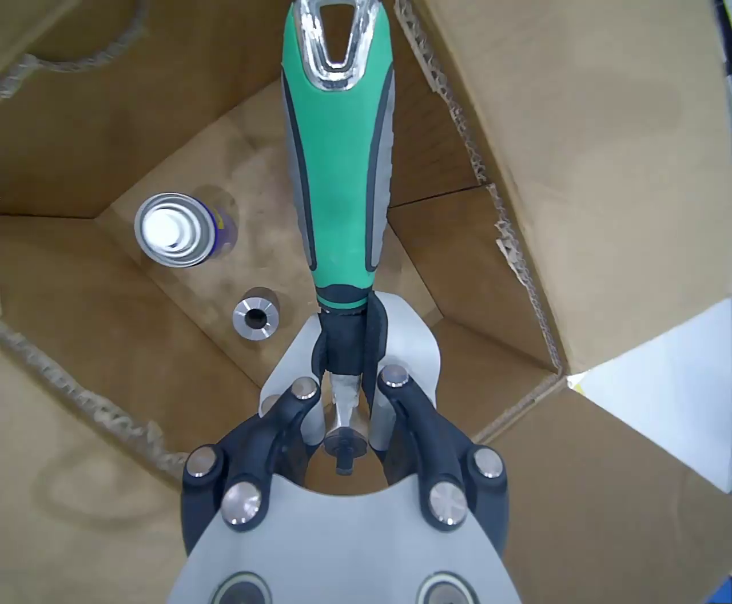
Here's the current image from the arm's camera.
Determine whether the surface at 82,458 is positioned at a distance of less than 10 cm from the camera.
Nope.

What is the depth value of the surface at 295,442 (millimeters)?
79 mm.

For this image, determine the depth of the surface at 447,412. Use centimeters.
22.4 cm.

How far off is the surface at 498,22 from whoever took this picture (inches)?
4.2 in.

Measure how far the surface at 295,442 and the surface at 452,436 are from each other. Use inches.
1.7 in.

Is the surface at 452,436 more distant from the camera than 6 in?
Nope.

